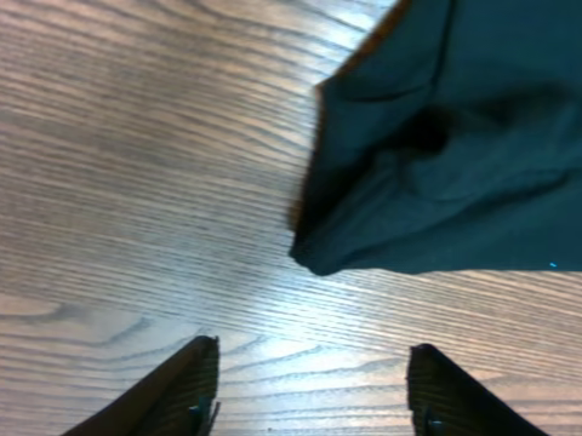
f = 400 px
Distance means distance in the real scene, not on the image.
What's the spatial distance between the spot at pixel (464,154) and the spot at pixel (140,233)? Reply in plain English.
Best guess: 0.15m.
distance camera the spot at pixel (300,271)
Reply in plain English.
Its depth is about 0.20m.
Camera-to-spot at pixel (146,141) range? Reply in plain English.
0.18m from the camera.
